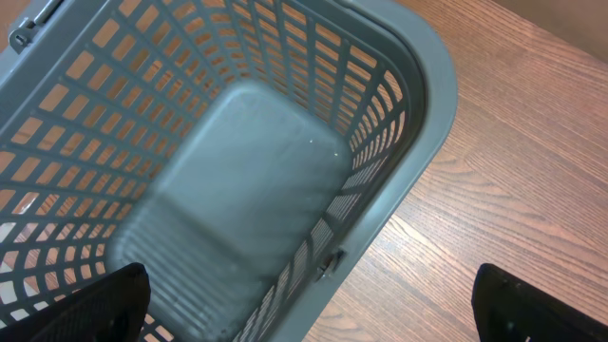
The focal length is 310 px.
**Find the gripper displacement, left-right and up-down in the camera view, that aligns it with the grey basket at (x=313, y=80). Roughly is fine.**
10 mm right / 12 mm up

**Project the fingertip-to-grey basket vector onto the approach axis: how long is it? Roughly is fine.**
287 mm

